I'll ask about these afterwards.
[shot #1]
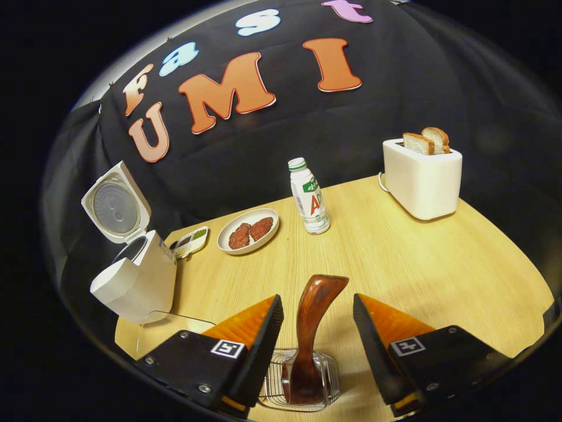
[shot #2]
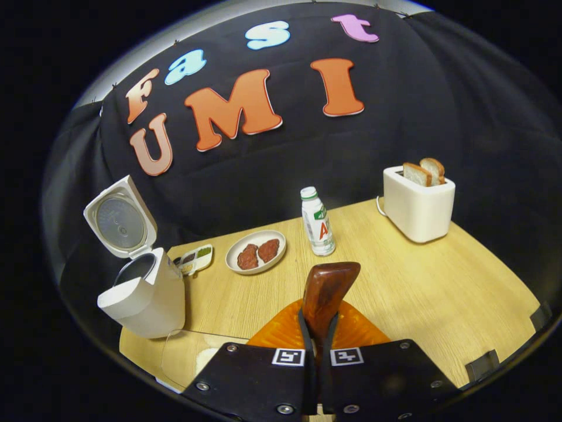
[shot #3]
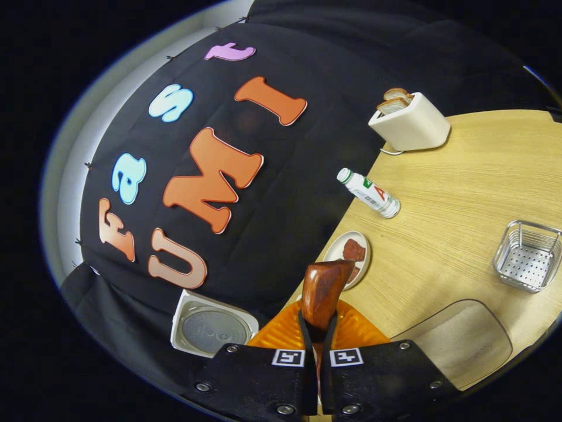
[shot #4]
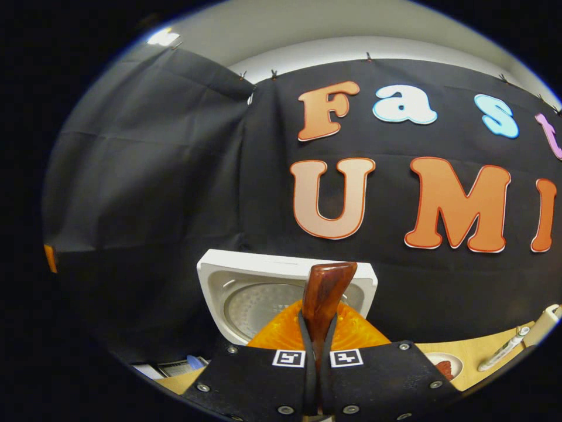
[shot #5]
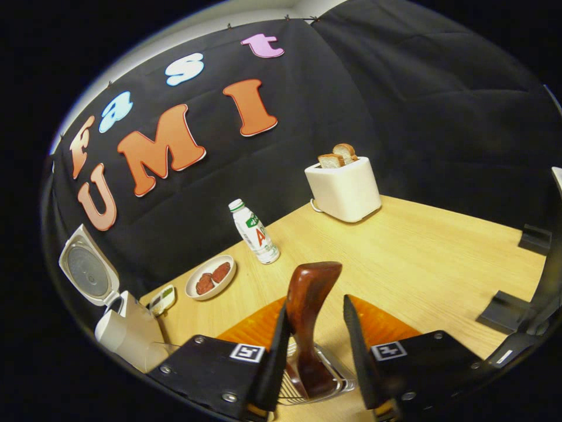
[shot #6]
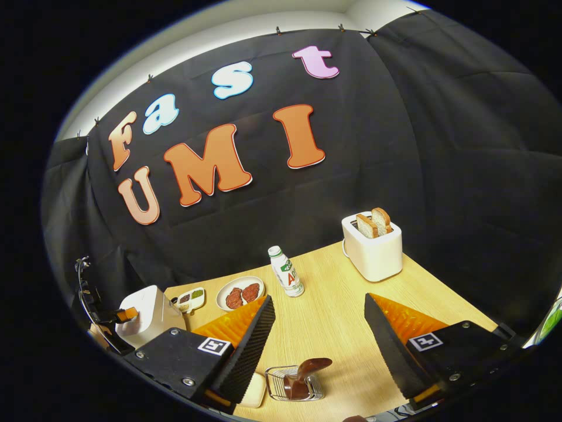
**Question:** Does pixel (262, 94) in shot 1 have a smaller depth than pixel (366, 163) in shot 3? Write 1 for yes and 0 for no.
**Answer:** 1

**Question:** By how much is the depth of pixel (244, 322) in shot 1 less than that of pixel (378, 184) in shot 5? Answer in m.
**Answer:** 0.702 metres

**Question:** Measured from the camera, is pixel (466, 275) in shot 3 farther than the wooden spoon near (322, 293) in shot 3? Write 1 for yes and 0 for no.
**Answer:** 1

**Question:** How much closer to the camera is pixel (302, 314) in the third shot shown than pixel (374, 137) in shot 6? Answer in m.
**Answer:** 0.545 metres

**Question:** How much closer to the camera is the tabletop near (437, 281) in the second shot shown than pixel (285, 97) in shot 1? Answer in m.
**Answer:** 0.281 metres

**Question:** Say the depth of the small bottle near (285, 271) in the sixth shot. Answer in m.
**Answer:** 0.462 metres

